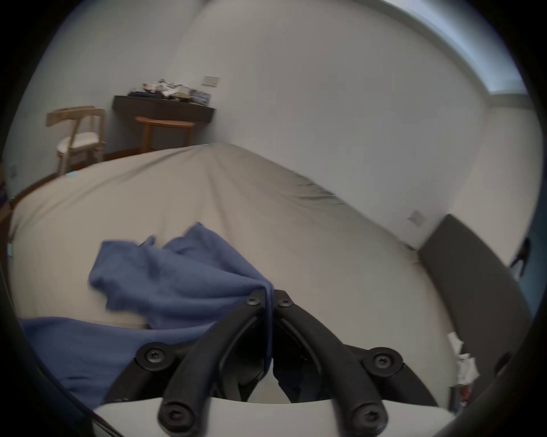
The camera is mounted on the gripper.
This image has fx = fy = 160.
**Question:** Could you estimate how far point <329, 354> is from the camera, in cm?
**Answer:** 4.5 cm

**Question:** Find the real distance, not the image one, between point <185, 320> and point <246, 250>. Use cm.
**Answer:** 23.2 cm

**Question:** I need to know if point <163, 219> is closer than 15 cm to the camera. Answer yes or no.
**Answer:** no

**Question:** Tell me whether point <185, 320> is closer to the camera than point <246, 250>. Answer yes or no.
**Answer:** yes

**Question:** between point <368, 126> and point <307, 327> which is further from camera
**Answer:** point <368, 126>

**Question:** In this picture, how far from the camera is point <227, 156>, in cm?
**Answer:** 90.9 cm

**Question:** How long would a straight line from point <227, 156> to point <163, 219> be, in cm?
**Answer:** 69.0 cm

